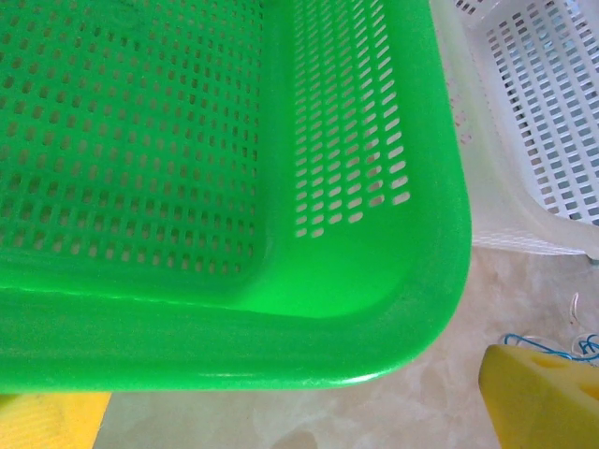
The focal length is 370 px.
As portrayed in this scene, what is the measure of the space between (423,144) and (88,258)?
0.148 meters

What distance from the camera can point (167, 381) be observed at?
68 millimetres

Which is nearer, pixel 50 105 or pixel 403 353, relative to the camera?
pixel 403 353

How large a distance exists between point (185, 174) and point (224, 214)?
2.9cm

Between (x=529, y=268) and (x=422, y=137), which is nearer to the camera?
(x=422, y=137)

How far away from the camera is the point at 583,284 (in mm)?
358

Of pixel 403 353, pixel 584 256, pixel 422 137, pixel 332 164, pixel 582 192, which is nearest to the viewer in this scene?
pixel 403 353

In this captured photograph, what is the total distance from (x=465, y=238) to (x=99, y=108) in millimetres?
175

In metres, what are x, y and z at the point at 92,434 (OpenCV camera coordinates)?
(-0.048, 0.049, 0.087)

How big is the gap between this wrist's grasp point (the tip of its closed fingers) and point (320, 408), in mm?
108

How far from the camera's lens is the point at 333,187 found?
0.184m

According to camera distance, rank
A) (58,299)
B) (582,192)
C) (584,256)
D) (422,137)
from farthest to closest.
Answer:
(584,256), (582,192), (422,137), (58,299)

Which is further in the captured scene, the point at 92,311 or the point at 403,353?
the point at 403,353

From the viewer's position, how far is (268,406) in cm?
17.3

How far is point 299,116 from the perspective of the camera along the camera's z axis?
0.221 m

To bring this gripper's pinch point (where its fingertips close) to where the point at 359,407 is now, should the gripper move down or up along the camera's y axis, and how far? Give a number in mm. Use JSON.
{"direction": "down", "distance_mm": 62}

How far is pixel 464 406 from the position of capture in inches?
9.09

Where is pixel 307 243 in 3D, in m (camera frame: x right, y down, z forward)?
(0.007, 0.008, 0.187)

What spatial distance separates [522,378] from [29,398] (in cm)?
9.8

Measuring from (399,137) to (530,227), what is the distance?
64 millimetres

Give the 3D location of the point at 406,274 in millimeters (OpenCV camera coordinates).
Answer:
(37, 15, 120)

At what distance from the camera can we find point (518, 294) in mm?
301

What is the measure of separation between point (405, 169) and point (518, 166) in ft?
0.906

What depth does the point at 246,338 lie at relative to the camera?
0.078 meters

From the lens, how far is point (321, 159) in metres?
0.197

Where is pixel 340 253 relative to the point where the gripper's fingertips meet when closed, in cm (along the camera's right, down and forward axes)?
(2.0, -2.3, 7.1)

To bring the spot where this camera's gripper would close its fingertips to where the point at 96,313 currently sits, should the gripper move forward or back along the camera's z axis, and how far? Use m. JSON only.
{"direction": "back", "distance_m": 0.026}
